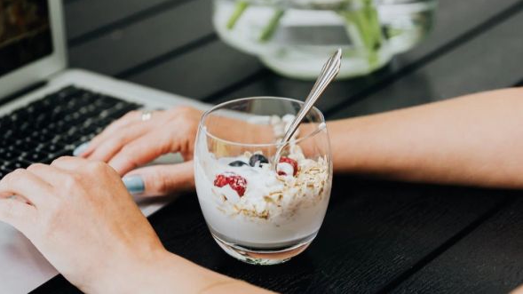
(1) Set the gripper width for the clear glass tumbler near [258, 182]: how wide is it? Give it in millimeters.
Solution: approx. 83mm
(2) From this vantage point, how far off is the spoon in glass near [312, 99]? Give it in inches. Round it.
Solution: approx. 35in
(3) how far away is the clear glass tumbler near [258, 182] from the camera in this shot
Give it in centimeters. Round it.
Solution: approx. 86cm
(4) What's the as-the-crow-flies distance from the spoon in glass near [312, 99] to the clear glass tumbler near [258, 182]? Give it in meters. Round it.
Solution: approx. 0.07m
